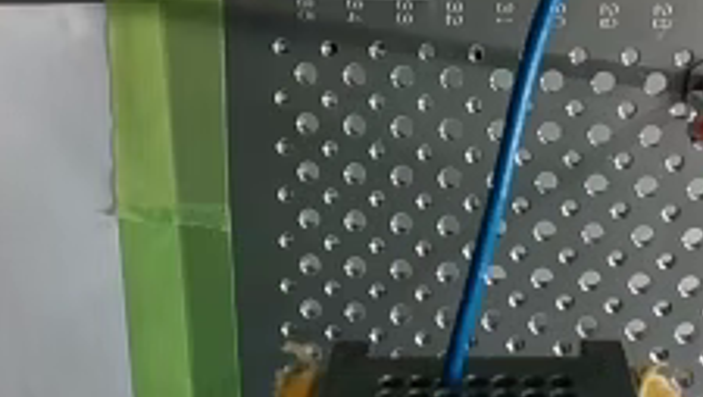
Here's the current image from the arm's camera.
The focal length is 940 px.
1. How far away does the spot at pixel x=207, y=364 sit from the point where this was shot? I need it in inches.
I'd say 16.8 inches.
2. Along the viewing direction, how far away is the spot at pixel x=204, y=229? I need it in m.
The depth is 0.414 meters.
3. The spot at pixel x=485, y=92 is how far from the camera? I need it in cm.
37.4 centimeters from the camera.
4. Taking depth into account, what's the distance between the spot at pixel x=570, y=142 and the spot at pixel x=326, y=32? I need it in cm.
Looks like 10.6 centimeters.
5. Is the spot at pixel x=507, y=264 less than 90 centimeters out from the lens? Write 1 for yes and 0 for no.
1
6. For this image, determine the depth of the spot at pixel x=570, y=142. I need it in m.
0.369 meters, roughly.
